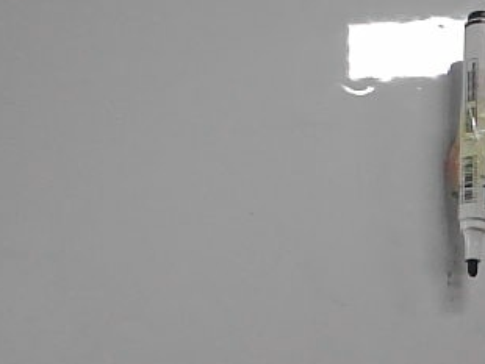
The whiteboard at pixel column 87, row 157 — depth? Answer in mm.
about 395 mm

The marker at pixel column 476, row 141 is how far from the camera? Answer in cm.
about 35.9 cm

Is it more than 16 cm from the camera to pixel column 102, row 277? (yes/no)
yes

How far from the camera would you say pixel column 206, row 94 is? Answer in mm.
about 406 mm

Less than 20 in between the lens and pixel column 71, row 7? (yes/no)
yes

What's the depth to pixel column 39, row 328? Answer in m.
about 0.360 m

